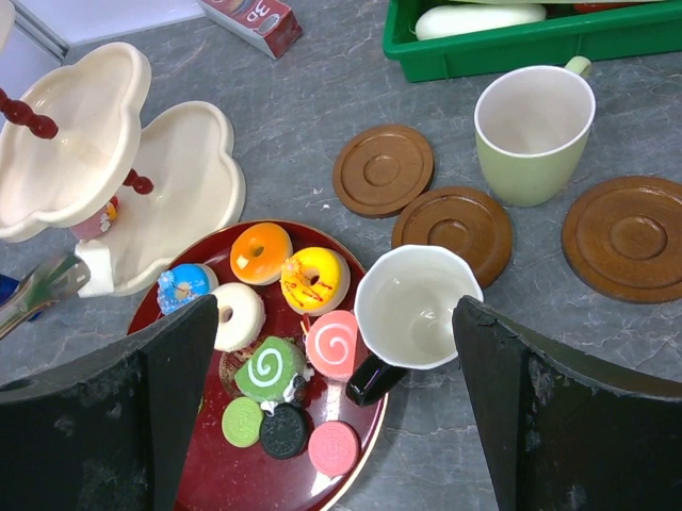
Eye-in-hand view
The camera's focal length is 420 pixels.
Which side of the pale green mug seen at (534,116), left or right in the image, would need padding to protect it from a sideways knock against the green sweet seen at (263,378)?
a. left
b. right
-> a
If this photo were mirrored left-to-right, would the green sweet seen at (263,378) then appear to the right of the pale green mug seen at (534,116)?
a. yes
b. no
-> a
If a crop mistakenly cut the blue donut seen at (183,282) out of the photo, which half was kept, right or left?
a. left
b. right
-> b
